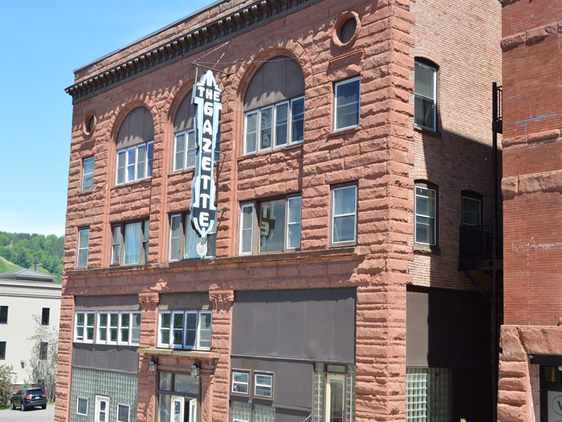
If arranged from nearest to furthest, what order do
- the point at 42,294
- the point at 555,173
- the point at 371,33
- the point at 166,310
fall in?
the point at 555,173 < the point at 371,33 < the point at 166,310 < the point at 42,294

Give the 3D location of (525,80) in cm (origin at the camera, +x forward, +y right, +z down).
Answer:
(2233, 688, -368)

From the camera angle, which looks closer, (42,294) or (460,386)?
(460,386)

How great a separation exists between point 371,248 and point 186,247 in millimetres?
10594

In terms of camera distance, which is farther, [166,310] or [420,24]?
[166,310]

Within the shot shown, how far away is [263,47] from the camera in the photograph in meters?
29.3

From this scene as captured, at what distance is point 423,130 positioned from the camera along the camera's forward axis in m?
25.4

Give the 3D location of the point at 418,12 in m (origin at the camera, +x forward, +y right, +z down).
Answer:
(25.72, 4.48, -6.48)

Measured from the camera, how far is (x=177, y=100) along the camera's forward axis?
33.7m

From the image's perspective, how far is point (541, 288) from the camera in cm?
2111

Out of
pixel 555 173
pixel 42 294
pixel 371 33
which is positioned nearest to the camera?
pixel 555 173

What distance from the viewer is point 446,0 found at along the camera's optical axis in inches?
1063

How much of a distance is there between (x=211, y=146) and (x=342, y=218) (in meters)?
6.92

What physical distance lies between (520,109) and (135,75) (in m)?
19.9

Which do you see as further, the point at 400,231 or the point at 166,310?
the point at 166,310

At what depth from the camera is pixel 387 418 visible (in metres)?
22.7

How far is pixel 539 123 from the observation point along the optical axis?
71.7ft

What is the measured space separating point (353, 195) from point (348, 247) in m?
1.73

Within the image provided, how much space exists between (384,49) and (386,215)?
5266mm

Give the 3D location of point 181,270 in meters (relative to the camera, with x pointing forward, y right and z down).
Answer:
(31.53, -4.06, 2.41)

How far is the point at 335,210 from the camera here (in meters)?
25.8

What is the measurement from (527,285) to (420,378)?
4993mm

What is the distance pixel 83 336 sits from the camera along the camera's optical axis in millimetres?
37842
